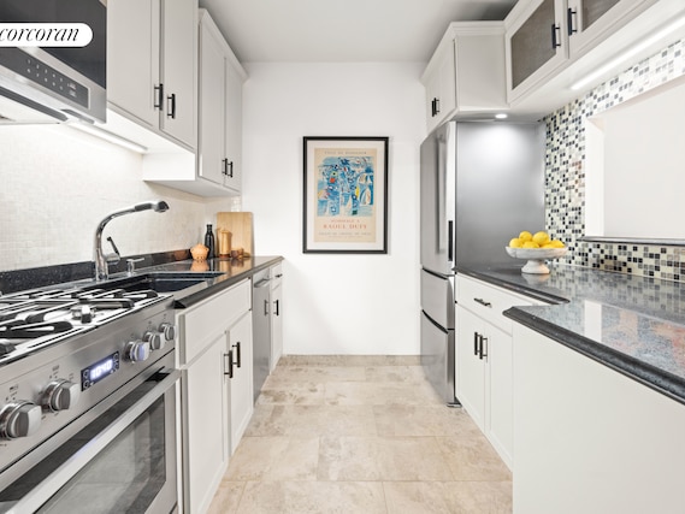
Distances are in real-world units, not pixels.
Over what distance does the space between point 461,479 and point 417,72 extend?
305 cm

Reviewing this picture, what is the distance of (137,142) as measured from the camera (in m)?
2.00

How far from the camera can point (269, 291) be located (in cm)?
285

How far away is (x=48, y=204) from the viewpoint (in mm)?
1563

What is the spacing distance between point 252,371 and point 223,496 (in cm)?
70

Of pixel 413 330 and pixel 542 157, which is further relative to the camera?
pixel 413 330

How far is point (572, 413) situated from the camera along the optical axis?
79 centimetres

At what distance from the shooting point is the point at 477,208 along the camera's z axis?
2.52m

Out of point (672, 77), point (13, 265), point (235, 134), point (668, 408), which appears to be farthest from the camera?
point (235, 134)

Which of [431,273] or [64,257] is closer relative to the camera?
[64,257]

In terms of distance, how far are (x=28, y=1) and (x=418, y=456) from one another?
88.7 inches

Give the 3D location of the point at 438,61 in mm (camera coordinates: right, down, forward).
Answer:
(708, -1430, 2906)

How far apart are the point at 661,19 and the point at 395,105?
214 cm

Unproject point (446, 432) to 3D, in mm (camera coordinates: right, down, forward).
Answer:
(588, 997, 2247)

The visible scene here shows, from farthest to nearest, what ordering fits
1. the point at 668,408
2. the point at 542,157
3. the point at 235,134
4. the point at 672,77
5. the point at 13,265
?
the point at 235,134 > the point at 542,157 > the point at 672,77 > the point at 13,265 > the point at 668,408

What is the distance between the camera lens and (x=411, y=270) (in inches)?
136

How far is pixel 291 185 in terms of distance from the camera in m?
3.45

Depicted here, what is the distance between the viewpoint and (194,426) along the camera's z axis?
140cm

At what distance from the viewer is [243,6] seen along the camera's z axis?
103 inches

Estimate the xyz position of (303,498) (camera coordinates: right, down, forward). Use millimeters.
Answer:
(-163, 1032, 1696)

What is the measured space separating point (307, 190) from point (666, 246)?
8.17ft

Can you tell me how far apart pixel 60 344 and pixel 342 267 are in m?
2.77

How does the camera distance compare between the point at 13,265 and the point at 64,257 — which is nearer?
the point at 13,265
